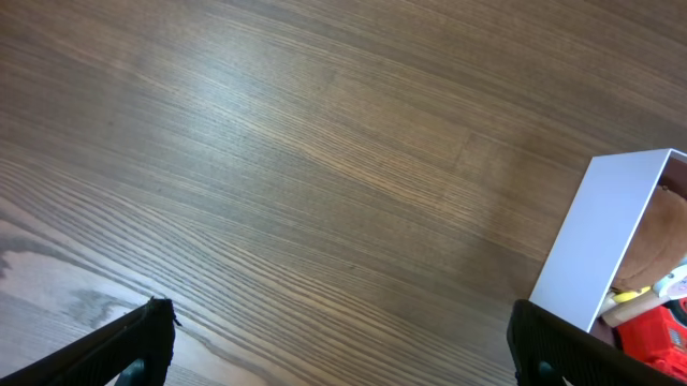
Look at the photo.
By my estimate, the spot at pixel column 74, row 90 is 382 mm from the camera.
The straight-line distance between the spot at pixel column 139, row 76 and the spot at pixel column 340, row 311 is 344 mm.
Of the spot at pixel column 564, row 356 and the spot at pixel column 507, row 279, the one with the larger depth is the spot at pixel column 507, row 279.
The distance of the spot at pixel column 564, row 356 from the spot at pixel column 507, row 279 is about 352 mm.
The spot at pixel column 97, row 253 has a depth from the camera of 385 mm.
Straight-line distance, the spot at pixel column 74, row 90 to the spot at pixel column 56, row 43: 56 mm.
